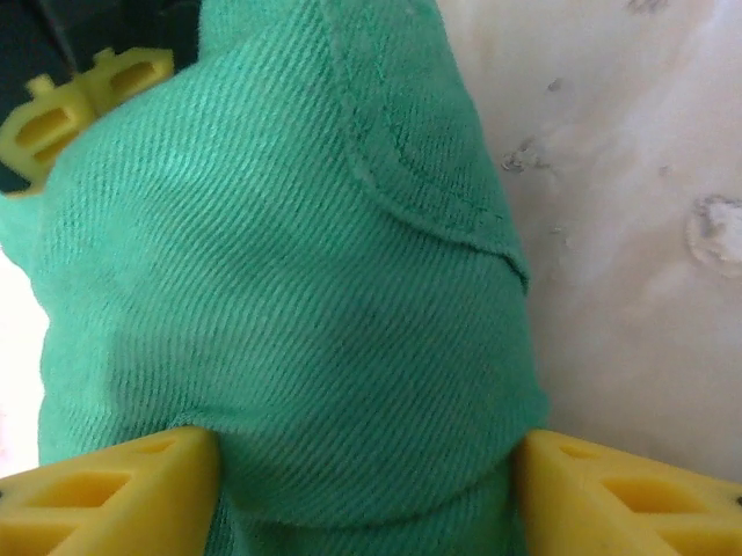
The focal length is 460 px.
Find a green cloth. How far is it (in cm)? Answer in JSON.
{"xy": [271, 257], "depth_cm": 7.7}
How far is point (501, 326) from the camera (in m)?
0.085
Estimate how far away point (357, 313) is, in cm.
7.7
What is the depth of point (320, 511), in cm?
8.2
